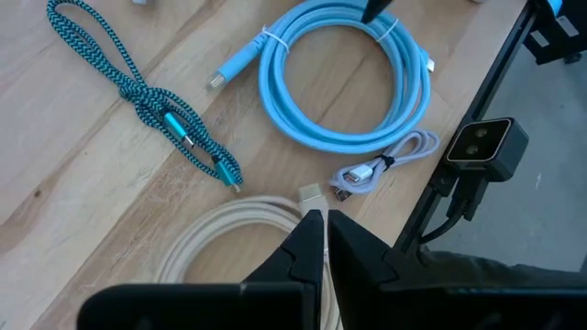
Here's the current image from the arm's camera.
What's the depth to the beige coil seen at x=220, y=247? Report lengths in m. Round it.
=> About 0.20 m from the camera.
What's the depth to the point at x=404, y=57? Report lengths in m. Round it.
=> About 0.24 m from the camera.
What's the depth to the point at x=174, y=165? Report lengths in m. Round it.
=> About 0.20 m from the camera.
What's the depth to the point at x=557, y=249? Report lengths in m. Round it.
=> About 1.53 m from the camera.
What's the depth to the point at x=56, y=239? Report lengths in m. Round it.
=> About 0.18 m from the camera.
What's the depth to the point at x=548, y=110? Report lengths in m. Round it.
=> About 1.57 m from the camera.
